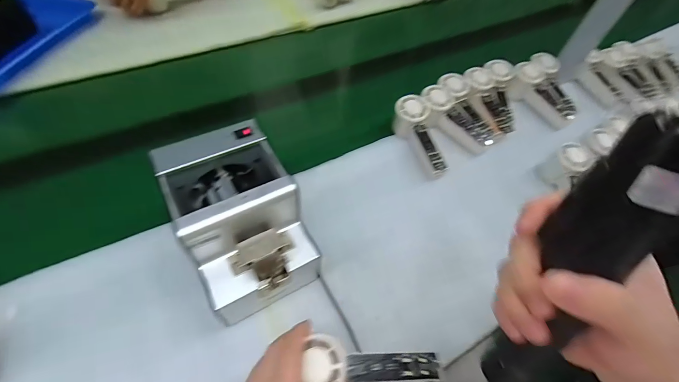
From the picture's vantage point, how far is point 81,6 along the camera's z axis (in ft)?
2.364

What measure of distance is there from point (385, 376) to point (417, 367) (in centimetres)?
3.3

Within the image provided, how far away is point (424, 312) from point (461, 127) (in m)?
0.332

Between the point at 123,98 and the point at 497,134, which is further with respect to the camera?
the point at 123,98

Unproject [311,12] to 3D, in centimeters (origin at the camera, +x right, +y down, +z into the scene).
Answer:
(-7.7, -48.5, 86.1)

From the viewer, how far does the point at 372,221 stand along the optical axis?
498 millimetres

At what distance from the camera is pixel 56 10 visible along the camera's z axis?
0.697 metres

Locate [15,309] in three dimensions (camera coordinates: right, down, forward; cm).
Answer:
(-37.7, 13.8, 36.9)

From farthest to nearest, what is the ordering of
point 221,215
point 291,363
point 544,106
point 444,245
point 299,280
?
point 544,106 > point 444,245 > point 299,280 > point 221,215 > point 291,363

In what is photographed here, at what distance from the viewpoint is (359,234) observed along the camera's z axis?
1.623ft

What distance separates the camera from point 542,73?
653mm

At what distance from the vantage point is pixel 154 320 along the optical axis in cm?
38.6

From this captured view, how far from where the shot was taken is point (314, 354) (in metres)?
0.296

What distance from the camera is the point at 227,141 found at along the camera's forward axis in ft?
1.209

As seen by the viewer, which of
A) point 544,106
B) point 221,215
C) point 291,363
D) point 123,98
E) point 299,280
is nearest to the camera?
point 291,363

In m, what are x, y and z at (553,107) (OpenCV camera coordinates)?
(0.430, -0.168, 0.639)

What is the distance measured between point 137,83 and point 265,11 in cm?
39.9

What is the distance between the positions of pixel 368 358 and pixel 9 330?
40.8cm

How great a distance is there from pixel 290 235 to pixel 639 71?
0.894 meters

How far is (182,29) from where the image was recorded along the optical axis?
82.5 centimetres

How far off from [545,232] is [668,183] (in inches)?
2.27

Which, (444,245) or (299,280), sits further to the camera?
(444,245)

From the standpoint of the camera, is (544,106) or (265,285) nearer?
(265,285)
